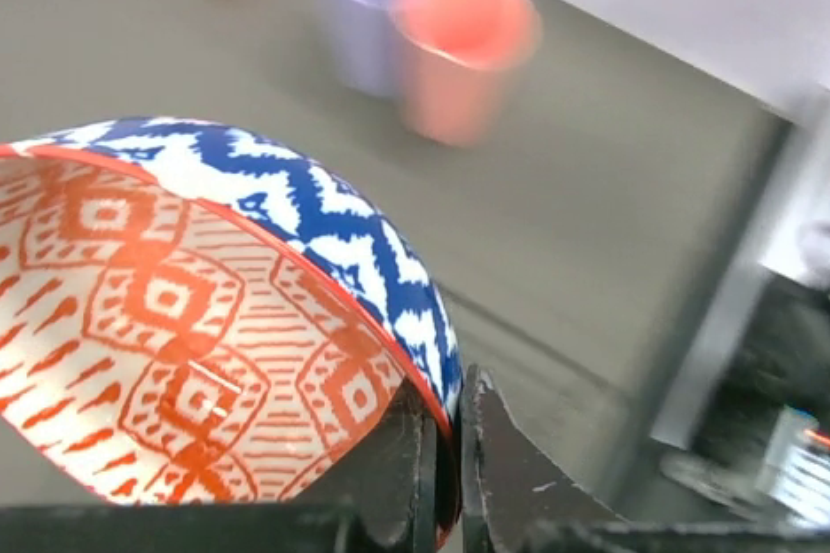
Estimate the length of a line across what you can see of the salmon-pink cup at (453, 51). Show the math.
Actual size: about 10.0 cm
Opposite edges: (392, 16), (507, 82)
Size in the image = sqrt((507 - 392)^2 + (82 - 16)^2) = 133 px
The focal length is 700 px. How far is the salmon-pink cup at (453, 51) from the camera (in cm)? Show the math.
Distance from the camera = focal length * actual size / size in the image = 700 * 10.0 / 133 = 52.6 cm
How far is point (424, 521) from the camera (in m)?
0.076
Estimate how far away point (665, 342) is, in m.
0.557
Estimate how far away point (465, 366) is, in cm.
53.8
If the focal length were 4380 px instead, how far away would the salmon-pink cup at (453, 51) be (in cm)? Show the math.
Distance from the camera = focal length * actual size / size in the image = 4380 * 10.0 / 133 = 329.3 cm
